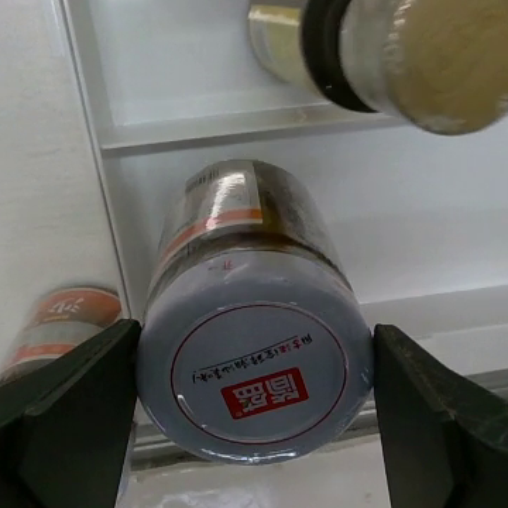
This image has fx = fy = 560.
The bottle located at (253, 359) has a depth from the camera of 5.3 inches.
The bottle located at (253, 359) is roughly 2.0 inches across.
